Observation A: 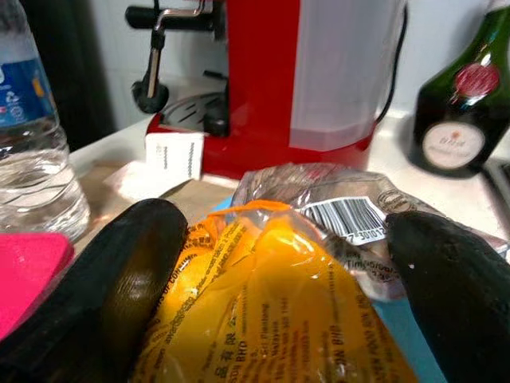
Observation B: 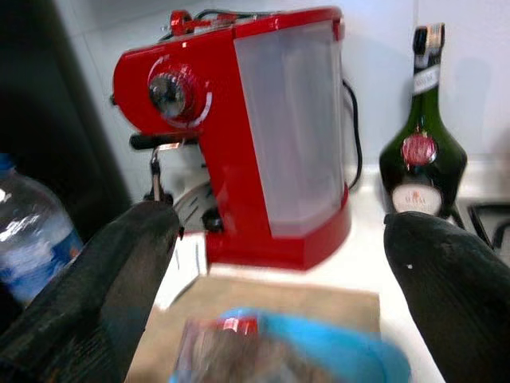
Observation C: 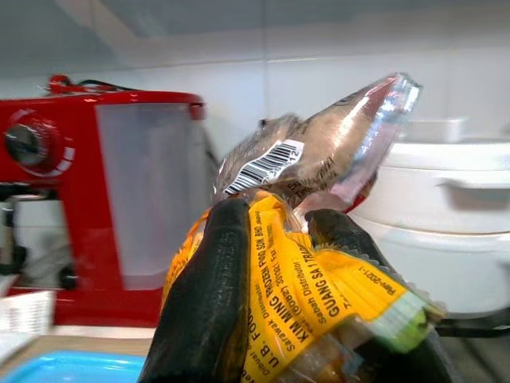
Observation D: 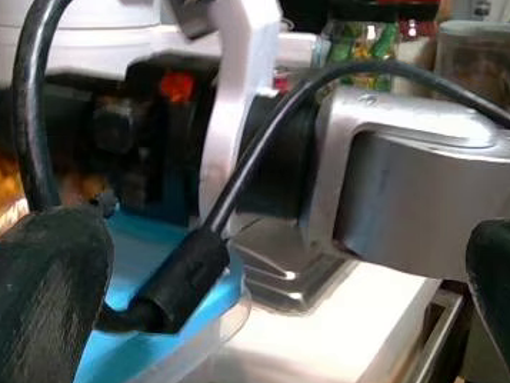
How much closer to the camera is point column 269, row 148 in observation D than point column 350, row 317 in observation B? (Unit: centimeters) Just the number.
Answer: 13.9
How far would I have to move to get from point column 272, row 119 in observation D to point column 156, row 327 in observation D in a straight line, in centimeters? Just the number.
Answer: 7.2
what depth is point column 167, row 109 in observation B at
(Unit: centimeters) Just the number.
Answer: 34.1
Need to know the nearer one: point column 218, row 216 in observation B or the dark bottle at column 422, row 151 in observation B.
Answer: dark bottle at column 422, row 151 in observation B
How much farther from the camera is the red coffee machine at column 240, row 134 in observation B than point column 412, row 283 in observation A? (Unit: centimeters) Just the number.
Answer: 25.2
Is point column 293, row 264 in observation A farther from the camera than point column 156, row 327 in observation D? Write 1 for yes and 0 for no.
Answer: 0
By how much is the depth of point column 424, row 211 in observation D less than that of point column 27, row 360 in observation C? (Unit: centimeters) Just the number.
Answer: 16.3
